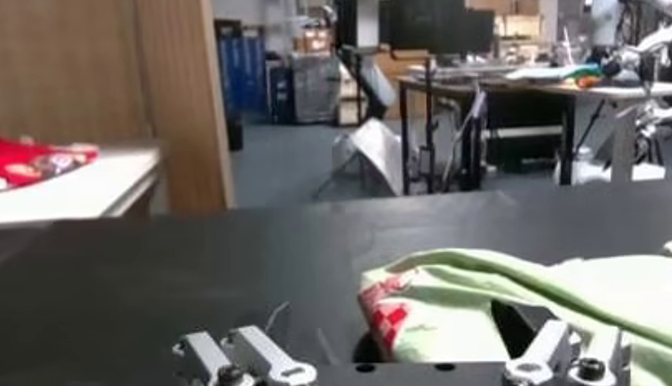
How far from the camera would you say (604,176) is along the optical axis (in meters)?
2.663

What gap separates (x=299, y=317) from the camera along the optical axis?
1.272ft

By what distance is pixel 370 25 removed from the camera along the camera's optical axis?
3.035m

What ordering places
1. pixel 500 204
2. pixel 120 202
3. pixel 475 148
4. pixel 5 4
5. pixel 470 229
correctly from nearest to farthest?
pixel 470 229 < pixel 500 204 < pixel 120 202 < pixel 5 4 < pixel 475 148

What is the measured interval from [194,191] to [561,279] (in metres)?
1.019

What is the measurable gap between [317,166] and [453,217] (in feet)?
12.696

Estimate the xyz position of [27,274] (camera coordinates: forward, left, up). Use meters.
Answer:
(0.491, 0.267, -0.070)

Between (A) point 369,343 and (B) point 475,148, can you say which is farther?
(B) point 475,148

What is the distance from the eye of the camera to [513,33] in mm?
6732

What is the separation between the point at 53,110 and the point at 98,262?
3.283 feet

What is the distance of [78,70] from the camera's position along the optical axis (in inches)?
53.26

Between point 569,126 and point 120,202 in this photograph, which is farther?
point 569,126

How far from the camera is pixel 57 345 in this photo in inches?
14.62

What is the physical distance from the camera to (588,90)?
1.624m

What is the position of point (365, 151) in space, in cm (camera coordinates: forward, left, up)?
(325.4, -18.4, 24.8)

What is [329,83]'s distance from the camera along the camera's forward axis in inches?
243.87

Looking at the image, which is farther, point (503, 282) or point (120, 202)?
point (120, 202)

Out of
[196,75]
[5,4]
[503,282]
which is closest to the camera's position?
[503,282]

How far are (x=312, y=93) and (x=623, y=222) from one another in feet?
19.450

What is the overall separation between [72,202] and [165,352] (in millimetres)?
471

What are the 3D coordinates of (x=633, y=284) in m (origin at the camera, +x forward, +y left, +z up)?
(0.311, -0.176, -0.054)

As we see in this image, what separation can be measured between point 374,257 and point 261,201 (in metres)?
3.112

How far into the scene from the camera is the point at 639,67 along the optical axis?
2547 millimetres
